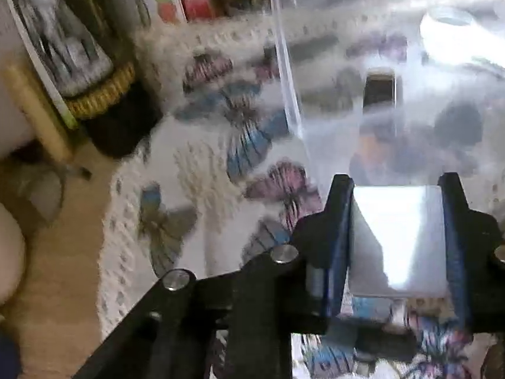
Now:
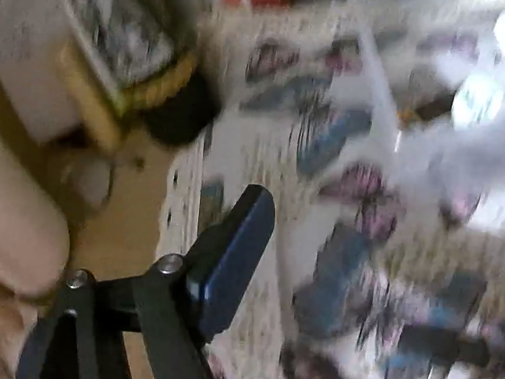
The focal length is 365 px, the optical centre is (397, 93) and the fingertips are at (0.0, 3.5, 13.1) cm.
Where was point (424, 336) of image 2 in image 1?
[347, 330]
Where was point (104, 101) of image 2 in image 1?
[54, 115]
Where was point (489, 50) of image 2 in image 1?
[417, 51]
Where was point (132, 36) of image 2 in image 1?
[73, 49]
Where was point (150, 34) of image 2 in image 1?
[89, 47]
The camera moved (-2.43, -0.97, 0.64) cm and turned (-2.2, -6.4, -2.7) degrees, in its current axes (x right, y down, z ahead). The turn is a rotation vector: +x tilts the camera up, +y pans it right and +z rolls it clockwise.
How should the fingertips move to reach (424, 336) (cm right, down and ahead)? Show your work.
In image 1: (347, 330)
Lens distortion: too large to triangulate
Depth by eye ≈ 14.3 cm
Right of the camera ≈ 1.3 cm
Down from the camera ≈ 11.4 cm
Offset = (right, down, depth) − fingertips = (1.3, 11.4, 14.3) − (0.0, 3.5, 13.1) = (1.3, 7.9, 1.2) cm
Between the fingers? no
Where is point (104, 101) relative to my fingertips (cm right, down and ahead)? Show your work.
In image 1: (54, 115)
Lens distortion: too large to triangulate
Depth by eye ≈ 21.6 cm
Right of the camera ≈ -22.9 cm
Down from the camera ≈ 0.7 cm
Offset = (right, down, depth) − fingertips = (-22.9, 0.7, 21.6) − (0.0, 3.5, 13.1) = (-22.9, -2.8, 8.5) cm
Between the fingers? no
